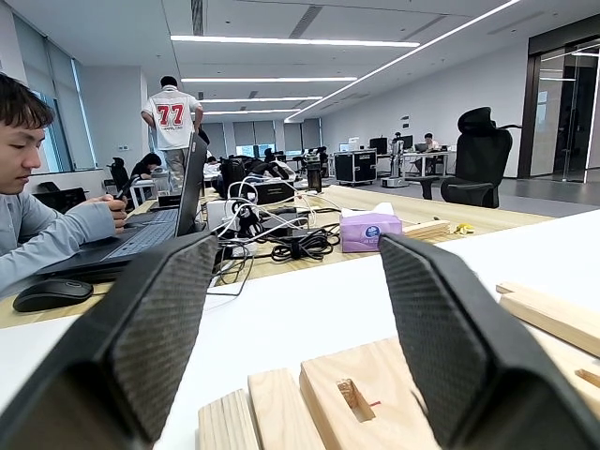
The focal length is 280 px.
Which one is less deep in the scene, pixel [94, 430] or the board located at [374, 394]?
pixel [94, 430]

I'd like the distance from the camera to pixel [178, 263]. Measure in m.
0.072 meters

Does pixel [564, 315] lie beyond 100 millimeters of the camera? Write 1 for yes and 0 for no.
1

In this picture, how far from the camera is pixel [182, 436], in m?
0.215 meters

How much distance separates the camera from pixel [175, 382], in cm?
7.3 centimeters

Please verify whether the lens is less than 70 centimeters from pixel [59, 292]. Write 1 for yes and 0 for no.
1

